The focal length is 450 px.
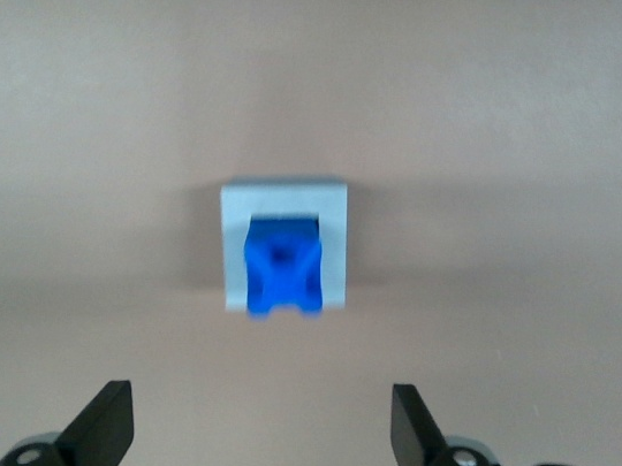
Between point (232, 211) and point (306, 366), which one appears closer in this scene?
point (232, 211)

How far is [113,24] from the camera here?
1.180ft

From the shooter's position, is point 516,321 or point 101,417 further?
point 516,321

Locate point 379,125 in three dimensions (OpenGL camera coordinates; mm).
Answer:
(60, 95, -394)

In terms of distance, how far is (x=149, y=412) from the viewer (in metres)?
0.441

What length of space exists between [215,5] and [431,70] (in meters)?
0.191

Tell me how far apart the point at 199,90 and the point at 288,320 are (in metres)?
0.226

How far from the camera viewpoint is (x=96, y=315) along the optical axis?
0.414m

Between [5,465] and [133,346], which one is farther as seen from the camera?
[133,346]

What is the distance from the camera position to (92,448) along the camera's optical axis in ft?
0.369

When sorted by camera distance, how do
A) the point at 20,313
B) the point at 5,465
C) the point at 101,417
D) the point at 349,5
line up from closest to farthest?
1. the point at 5,465
2. the point at 101,417
3. the point at 349,5
4. the point at 20,313

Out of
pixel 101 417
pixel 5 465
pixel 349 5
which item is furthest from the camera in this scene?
pixel 349 5

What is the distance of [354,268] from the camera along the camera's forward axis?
42.2 cm

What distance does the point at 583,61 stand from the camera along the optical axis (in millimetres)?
395

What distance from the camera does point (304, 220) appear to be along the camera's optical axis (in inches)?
12.82

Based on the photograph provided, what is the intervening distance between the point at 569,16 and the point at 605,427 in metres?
0.417

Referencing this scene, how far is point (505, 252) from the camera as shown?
0.429 metres

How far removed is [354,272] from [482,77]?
0.208 meters

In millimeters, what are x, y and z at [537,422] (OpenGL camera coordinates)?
(240, -202, -474)

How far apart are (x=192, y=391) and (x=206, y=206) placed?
0.189m

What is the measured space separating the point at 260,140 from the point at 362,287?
16.6cm

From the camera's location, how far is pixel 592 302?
0.447m

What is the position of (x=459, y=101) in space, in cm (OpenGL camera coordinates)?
(13.1, 11.6, -39.4)
